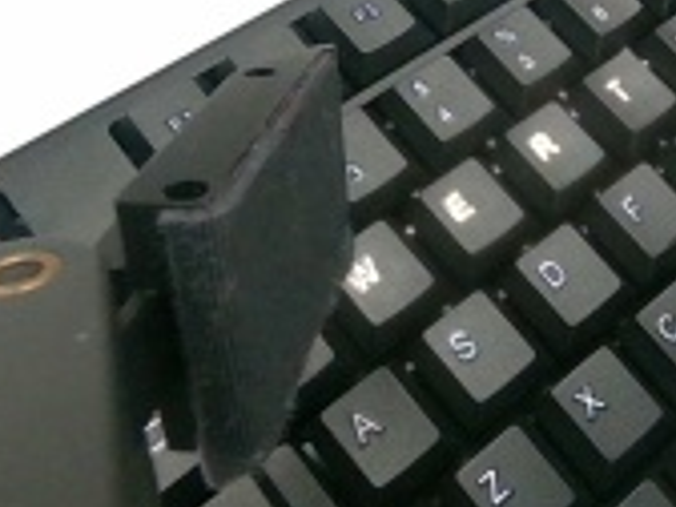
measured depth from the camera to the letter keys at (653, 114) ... 5.8 in
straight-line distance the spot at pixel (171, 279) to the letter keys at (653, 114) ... 3.9 in
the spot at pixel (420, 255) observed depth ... 5.6 in
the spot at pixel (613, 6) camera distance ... 6.2 in
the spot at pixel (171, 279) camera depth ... 3.2 in
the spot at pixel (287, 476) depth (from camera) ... 5.1 in
